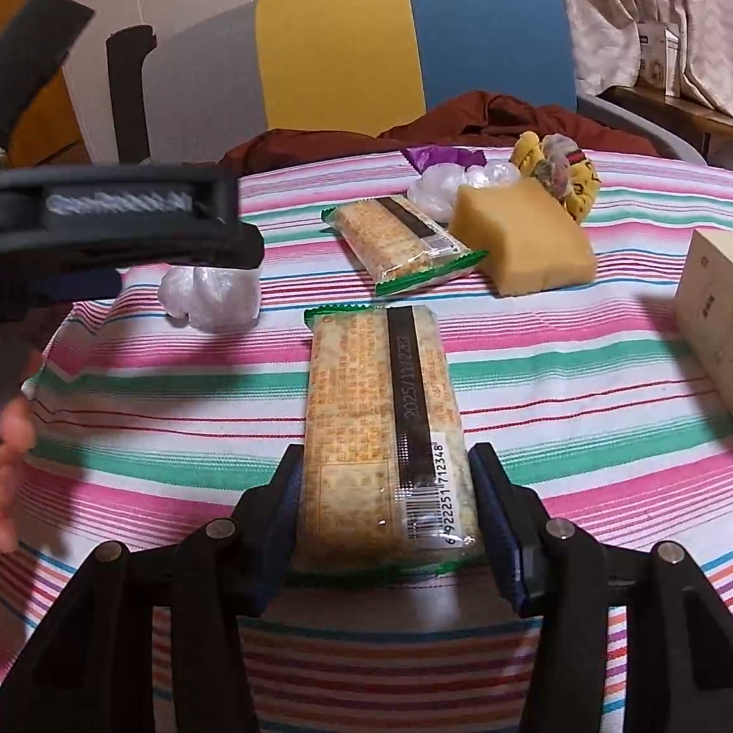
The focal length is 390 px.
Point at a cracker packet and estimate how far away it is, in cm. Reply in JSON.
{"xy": [387, 492], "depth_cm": 9.9}
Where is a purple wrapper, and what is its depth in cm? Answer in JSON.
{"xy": [423, 158], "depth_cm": 26.0}
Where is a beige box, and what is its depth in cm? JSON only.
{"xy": [724, 319], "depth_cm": 11.6}
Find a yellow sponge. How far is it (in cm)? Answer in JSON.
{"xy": [536, 247], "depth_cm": 17.5}
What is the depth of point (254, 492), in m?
0.089
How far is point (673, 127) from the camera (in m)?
0.609
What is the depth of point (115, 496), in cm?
12.1
